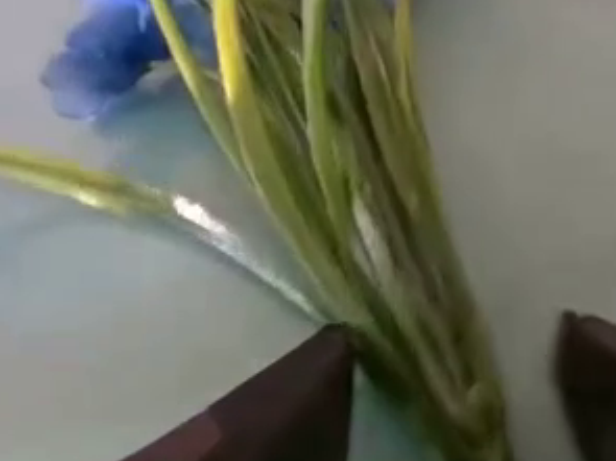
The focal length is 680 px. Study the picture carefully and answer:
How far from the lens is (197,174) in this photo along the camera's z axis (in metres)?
0.14

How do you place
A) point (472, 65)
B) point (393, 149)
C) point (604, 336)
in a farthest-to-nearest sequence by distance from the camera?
1. point (472, 65)
2. point (393, 149)
3. point (604, 336)

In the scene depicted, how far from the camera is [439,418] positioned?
9.5cm

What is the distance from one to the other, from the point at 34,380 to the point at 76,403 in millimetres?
10

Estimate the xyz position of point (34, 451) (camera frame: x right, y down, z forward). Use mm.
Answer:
(-44, 36, 119)

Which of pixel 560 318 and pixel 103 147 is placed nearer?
pixel 560 318

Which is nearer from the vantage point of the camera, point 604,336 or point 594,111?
point 604,336

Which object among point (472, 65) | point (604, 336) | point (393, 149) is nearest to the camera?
point (604, 336)

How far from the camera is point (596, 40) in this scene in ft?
0.44

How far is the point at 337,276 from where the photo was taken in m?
0.11

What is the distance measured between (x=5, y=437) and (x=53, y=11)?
0.393 ft

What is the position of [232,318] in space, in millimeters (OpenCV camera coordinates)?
(-12, 15, 122)

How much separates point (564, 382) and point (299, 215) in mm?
49

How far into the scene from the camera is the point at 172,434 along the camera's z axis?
0.07m

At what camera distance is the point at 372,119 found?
120mm

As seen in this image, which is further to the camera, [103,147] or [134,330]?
[103,147]

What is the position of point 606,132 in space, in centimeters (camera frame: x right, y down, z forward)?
(5.6, -1.9, 12.1)

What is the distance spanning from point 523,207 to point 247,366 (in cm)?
5.5

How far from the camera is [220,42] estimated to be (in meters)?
0.12

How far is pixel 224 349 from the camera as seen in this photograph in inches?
4.68

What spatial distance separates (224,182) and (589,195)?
7.0cm

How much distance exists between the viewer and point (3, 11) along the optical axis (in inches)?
7.94

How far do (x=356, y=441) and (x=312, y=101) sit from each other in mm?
57
